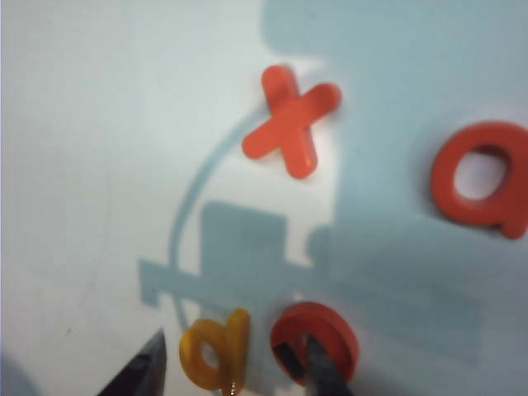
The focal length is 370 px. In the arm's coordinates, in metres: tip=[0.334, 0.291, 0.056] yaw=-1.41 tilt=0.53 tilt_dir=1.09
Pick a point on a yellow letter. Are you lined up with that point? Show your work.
Yellow letter: at (216, 351)
Going straight down, the gripper lands at: (268, 305)
Gap right in the picture ≈ -0.017 m
Gap up in the picture ≈ -0.018 m
Picture right, in the arm's axes = (cos(yaw), sin(yaw)) = (cos(-1.41), sin(-1.41)) = (0.160, -0.987)
Picture up, in the arm's axes = (-sin(yaw), cos(yaw)) = (0.987, 0.160)
Move = gap right × picture right + gap up × picture up = -0.017 × (0.160, -0.987) + (-0.018) × (0.987, 0.160) = (-0.020, 0.014) m
Goal = tip + move = (0.334, 0.291) + (-0.020, 0.014) = (0.314, 0.305) m
Distance to move = √((-0.020)² + 0.014²) = 0.024 m
Lined up (within 0.02 m)? 0.024 ≥ 0.02, so no
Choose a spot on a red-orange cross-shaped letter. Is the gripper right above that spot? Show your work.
Red-orange cross-shaped letter: at (290, 121)
Going straight down, the gripper lands at: (268, 305)
Gap right in the picture ≈ 0.008 m
Gap up in the picture ≈ 0.055 m
Picture right, in the arm's axes = (cos(yaw), sin(yaw)) = (cos(-1.41), sin(-1.41)) = (0.160, -0.987)
Picture up, in the arm's axes = (-sin(yaw), cos(yaw)) = (0.987, 0.160)
Move = gap right × picture right + gap up × picture up = 0.008 × (0.160, -0.987) + 0.055 × (0.987, 0.160) = (0.056, 0.001) m
Goal = tip + move = (0.334, 0.291) + (0.056, 0.001) = (0.390, 0.292) m
Distance to move = √(0.056² + 0.001²) = 0.056 m
Lined up (within 0.02 m)? 0.056 ≥ 0.02, so no
